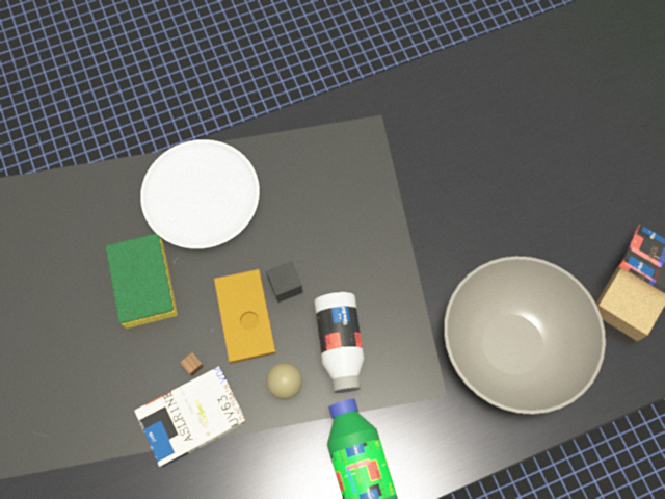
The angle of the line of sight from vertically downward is 19 deg.
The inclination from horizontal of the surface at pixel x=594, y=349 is 71 deg.
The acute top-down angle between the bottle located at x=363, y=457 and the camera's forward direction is 17 deg.
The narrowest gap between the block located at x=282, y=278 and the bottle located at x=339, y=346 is 2.2 cm.
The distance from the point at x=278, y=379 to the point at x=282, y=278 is 11.7 cm.
